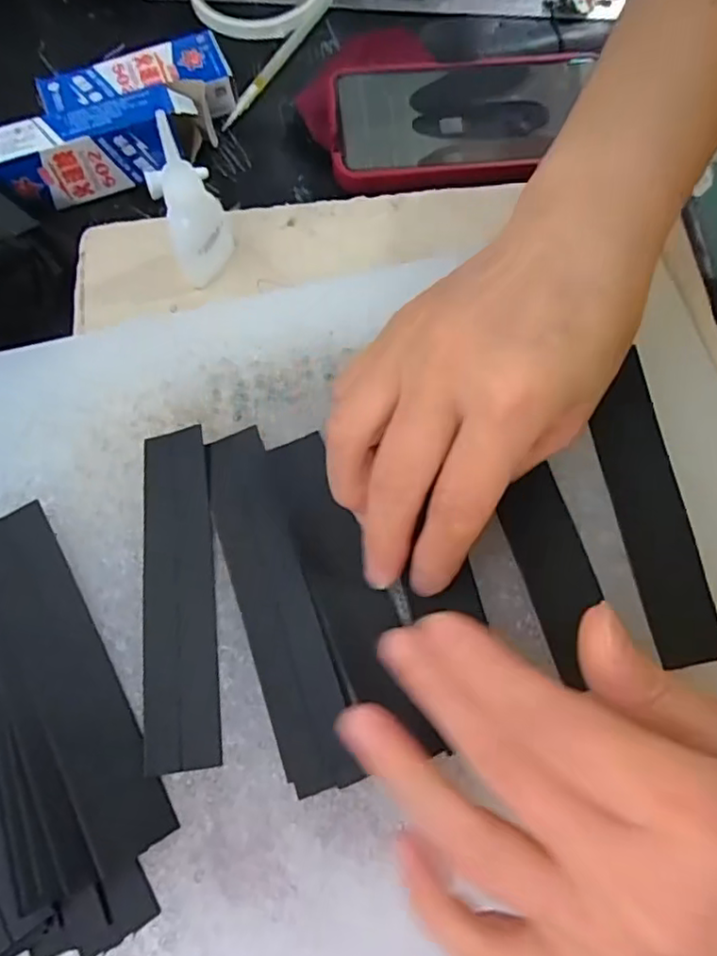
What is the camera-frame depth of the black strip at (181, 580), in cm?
22.5
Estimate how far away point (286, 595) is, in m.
0.22
